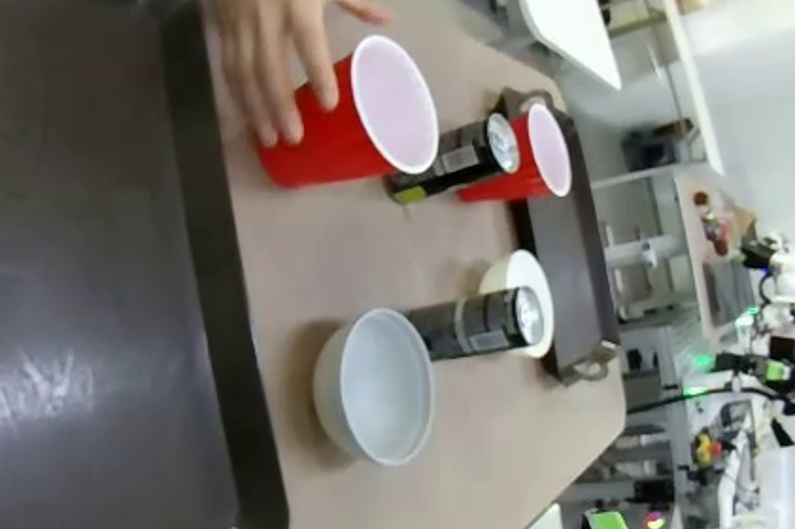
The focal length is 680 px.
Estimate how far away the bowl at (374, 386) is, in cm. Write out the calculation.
True span ≈ 10.6 cm
Edges: (373, 310), (373, 460)
Span in pixels = 460 - 310 = 150 px
Distance from the camera = focal length × true span / span in pixels = 680 × 10.6 / 150 = 48.1 cm
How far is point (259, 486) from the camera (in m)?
0.42
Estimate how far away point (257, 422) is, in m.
0.41
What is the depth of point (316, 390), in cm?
46.7
